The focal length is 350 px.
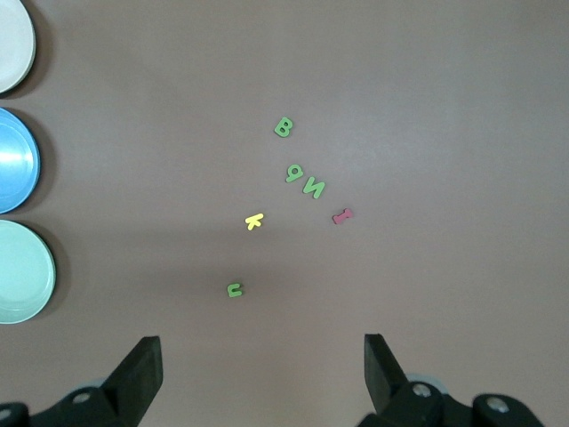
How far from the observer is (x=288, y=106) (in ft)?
1.966

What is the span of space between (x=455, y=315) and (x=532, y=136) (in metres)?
0.338

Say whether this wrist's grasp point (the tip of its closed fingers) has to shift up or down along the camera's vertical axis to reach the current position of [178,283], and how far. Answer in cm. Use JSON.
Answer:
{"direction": "down", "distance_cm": 6.9}

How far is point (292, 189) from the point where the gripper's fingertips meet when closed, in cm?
46.3

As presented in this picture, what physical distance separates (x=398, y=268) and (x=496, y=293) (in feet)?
0.592

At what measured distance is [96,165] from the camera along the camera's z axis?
24.85 inches

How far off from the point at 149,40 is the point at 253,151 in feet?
0.879

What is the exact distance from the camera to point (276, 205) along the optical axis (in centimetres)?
61.9

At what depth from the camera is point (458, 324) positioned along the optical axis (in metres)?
0.622

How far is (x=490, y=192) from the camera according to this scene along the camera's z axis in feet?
1.948

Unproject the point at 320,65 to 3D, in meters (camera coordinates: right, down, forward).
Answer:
(0.058, -0.257, 0.588)

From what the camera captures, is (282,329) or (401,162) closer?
(401,162)

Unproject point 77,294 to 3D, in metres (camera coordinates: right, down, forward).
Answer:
(-0.405, 0.155, 0.661)

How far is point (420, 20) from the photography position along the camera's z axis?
0.570 meters

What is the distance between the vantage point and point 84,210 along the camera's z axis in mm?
642

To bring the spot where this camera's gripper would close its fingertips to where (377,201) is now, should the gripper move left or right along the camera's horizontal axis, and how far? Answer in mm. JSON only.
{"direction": "right", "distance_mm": 171}

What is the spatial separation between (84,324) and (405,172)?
67.4cm

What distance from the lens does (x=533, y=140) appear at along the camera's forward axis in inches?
22.81

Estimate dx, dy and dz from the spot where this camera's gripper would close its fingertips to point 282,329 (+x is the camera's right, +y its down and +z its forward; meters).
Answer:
(0.003, 0.155, 0.481)

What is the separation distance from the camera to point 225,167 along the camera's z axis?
617mm

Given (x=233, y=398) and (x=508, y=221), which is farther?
(x=233, y=398)

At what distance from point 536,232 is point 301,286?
0.423 m

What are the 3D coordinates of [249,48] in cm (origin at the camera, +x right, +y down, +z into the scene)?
(-6.4, -28.8, 59.2)

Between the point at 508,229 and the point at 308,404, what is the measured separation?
0.488 m
